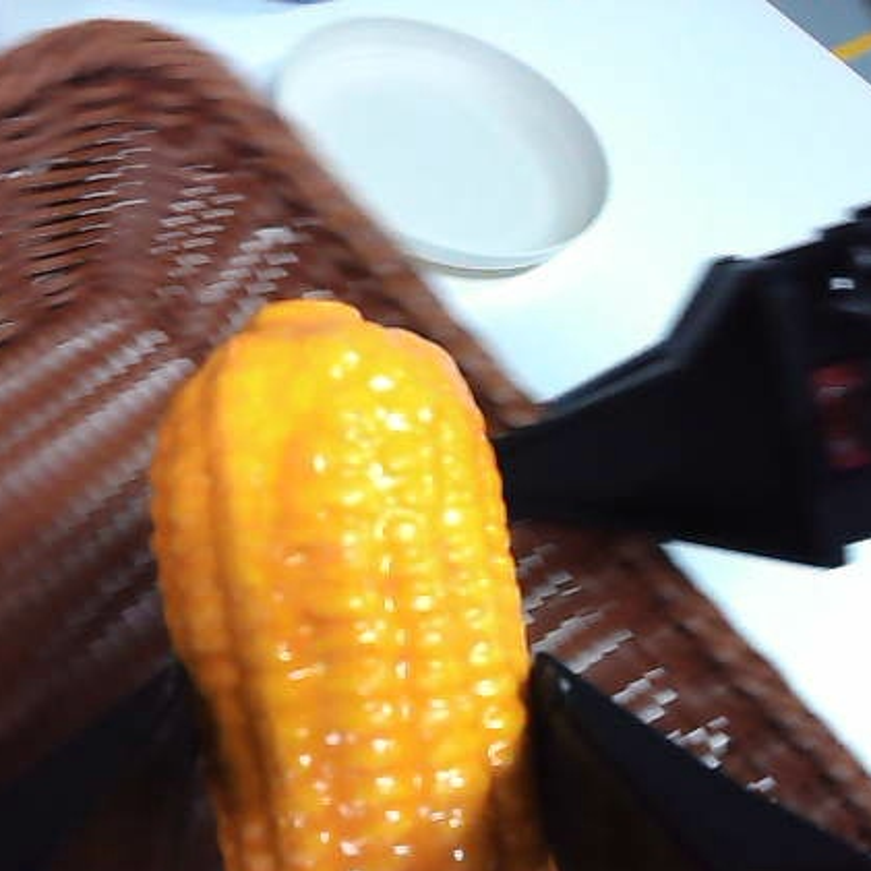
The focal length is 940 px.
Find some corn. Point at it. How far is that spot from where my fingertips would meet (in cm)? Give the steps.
Where the fingertips would meet: pixel (364, 687), depth ~ 13.3 cm
Corn: pixel (342, 598), depth ~ 11.1 cm
Ahead = object depth - fingertip depth = 11.1 - 13.3 = -2.2 cm
Right of the fingertips ~ -0.3 cm
Down from the fingertips ~ -1.5 cm
Total distance = sqrt(ahead**2 + right**2 + down**2) = sqrt((-2.2)**2 + (-0.3)**2 + (-1.5)**2) = 2.7 cm
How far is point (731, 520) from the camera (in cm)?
21.2
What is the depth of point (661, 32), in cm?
73.4
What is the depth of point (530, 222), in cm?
55.4
